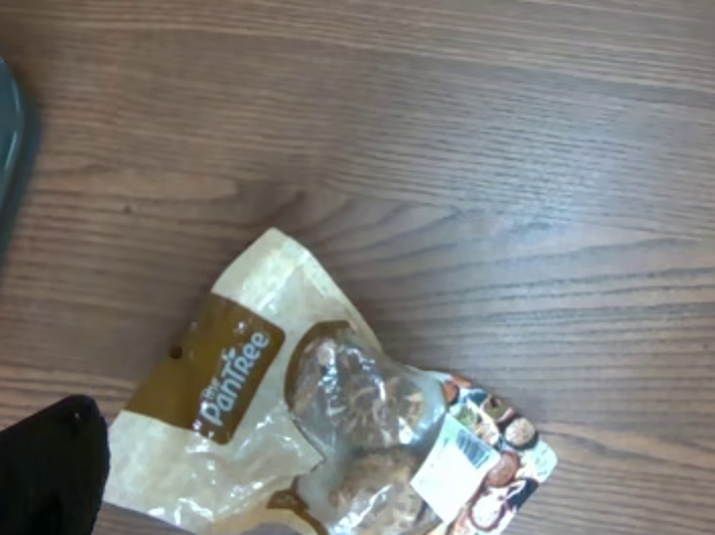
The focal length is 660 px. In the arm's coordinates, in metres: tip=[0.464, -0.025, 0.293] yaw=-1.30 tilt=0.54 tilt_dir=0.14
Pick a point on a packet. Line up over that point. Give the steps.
Packet: pixel (282, 430)
Spot straight below the gripper: (401, 297)
Error right in the image ≈ -0.062 m
Error up in the image ≈ -0.068 m
Image right, in the arm's axes = (cos(yaw), sin(yaw)) = (cos(-1.30), sin(-1.30)) = (0.267, -0.964)
Image up, in the arm's axes = (-sin(yaw), cos(yaw)) = (0.964, 0.267)
Move = error right × image right + error up × image up = -0.062 × (0.267, -0.964) + (-0.068) × (0.964, 0.267) = (-0.082, 0.042) m
Goal = tip + move = (0.464, -0.025) + (-0.082, 0.042) = (0.382, 0.017) m
Length of the move = √((-0.082)² + 0.042²) = 0.092 m
Lined up before moving (within 0.02 m)? 0.092 ≥ 0.02, so no
